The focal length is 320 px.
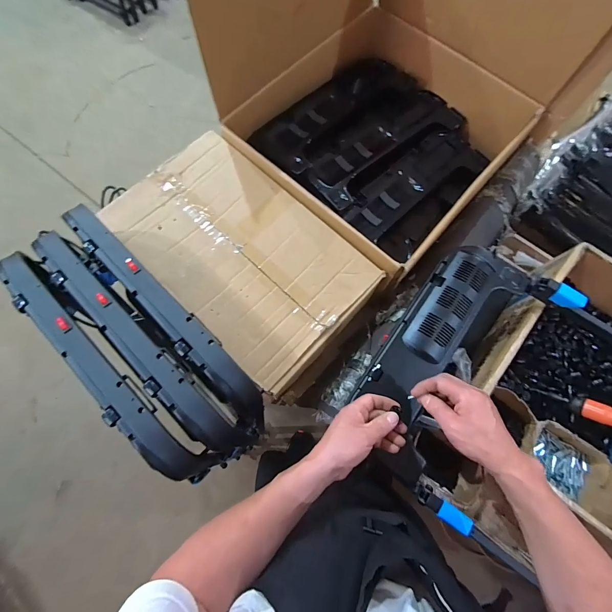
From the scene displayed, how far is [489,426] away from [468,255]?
388mm

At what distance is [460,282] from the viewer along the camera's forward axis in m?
0.644

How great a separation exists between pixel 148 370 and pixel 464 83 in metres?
1.031

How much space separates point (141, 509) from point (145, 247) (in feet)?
5.009

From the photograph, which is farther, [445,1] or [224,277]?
[445,1]

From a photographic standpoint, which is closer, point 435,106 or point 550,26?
point 550,26

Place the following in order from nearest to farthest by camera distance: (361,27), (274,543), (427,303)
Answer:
(274,543) → (427,303) → (361,27)

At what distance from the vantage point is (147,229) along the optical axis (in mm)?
681

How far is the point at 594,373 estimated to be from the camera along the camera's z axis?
0.779m

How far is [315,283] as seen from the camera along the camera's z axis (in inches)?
25.85

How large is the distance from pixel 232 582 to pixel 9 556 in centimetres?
165.0

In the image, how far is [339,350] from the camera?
0.800m

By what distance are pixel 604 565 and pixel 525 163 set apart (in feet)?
2.646

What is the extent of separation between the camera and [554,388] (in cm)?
78.4

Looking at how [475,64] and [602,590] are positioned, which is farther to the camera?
[475,64]

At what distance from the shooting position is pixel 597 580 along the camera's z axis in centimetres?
33.5

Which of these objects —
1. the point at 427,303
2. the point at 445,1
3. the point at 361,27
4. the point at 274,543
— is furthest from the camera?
the point at 361,27

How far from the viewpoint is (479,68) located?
2.648ft

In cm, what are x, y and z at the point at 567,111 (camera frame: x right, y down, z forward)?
(62.4, -46.5, 76.0)

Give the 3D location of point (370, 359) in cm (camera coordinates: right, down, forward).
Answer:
(13.3, 11.0, 65.3)

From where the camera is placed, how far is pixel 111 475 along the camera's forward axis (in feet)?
5.066

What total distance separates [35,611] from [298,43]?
2.321 metres

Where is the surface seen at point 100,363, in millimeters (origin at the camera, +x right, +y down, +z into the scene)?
(-303, 84, 468)
